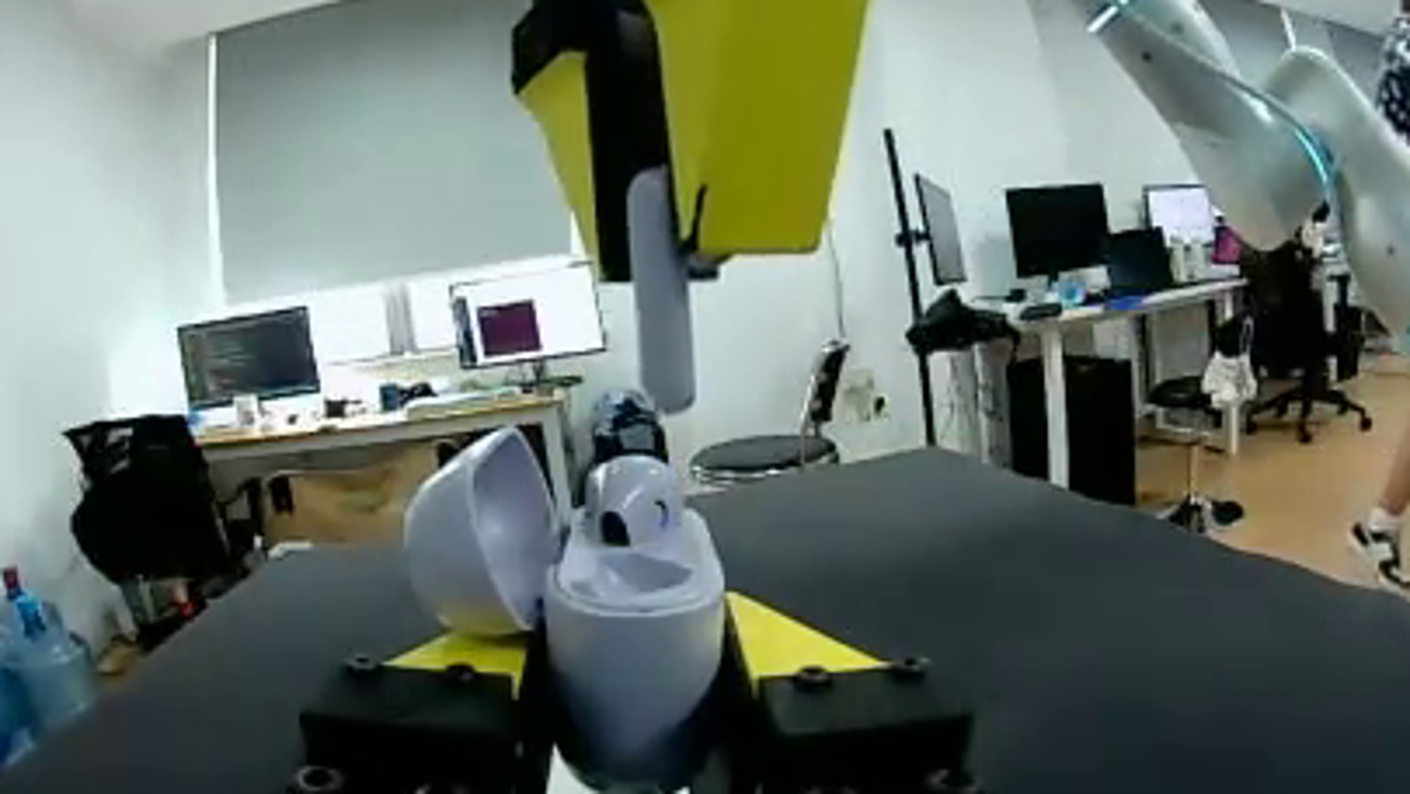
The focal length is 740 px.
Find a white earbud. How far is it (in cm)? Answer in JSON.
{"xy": [659, 315], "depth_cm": 9.2}
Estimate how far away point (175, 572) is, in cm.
168.9
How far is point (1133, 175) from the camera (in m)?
2.981
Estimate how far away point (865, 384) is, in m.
2.950
